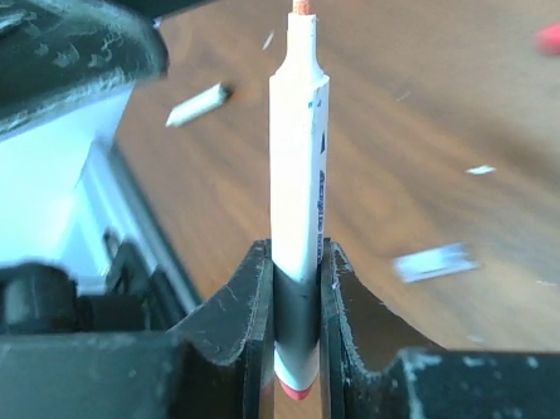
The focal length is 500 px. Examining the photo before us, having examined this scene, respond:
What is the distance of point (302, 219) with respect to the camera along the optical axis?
0.111 meters

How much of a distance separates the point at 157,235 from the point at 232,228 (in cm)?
13.0

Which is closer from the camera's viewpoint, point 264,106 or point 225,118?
point 264,106

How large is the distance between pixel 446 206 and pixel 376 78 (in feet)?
0.338

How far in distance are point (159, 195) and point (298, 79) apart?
1.491 ft

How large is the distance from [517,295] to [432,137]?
101mm

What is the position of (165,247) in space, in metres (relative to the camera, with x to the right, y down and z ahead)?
(-0.115, 0.038, 0.507)

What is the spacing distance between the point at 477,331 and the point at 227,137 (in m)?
0.277

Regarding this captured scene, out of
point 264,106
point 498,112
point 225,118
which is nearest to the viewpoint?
point 498,112

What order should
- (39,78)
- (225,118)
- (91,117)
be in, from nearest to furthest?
(39,78) < (225,118) < (91,117)

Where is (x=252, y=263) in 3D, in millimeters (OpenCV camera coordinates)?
(-7, 13, 123)

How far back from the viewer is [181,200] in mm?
495

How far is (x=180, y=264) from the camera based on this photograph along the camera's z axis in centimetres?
48.2

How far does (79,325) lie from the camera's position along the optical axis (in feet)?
1.417

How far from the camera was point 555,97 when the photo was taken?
0.235 metres

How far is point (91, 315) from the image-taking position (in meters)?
0.447

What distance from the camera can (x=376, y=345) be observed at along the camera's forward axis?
0.247ft

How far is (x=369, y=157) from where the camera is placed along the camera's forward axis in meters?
0.320

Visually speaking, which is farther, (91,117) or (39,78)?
(91,117)

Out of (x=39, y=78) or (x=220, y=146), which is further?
(x=220, y=146)

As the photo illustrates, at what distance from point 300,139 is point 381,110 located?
231mm

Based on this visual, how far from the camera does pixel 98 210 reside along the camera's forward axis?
640 millimetres

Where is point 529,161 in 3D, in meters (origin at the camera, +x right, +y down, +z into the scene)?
(0.125, -0.024, 0.242)
